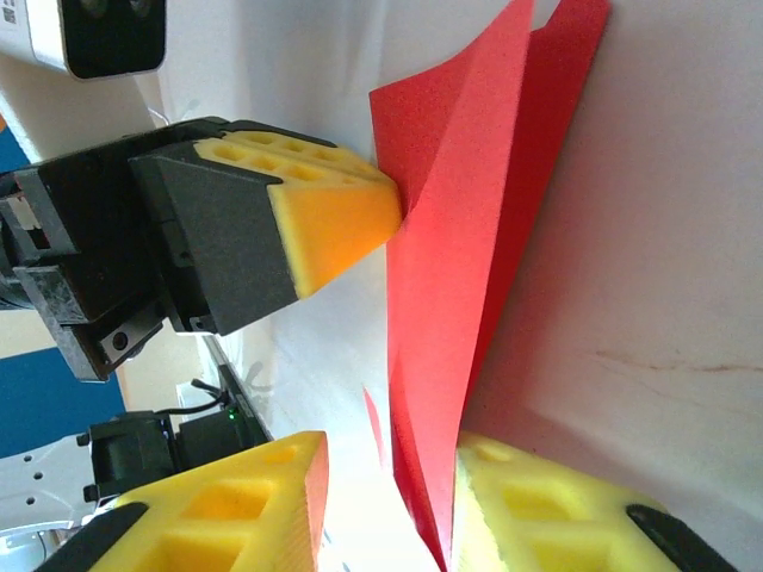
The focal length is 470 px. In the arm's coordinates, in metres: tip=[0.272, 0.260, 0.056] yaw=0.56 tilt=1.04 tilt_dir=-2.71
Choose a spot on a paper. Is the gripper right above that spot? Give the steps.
Paper: at (451, 124)
Going straight down, the gripper lands at: (543, 389)
Offset right in the image ≈ -0.035 m
Offset up in the image ≈ 0.061 m
Image right, in the arm's axes = (cos(yaw), sin(yaw)) = (cos(0.56), sin(0.56)) = (0.847, 0.531)
Image up, in the arm's axes = (-sin(yaw), cos(yaw)) = (-0.531, 0.847)
Move = offset right · image right + offset up · image up = -0.035 · (0.847, 0.531) + 0.061 · (-0.531, 0.847) = (-0.062, 0.033) m
Target = tip + move = (0.272, 0.260) + (-0.062, 0.033) = (0.210, 0.293) m
Distance to move = √((-0.062)² + 0.033²) = 0.070 m
Lined up (within 0.02 m)? 0.070 ≥ 0.02, so no
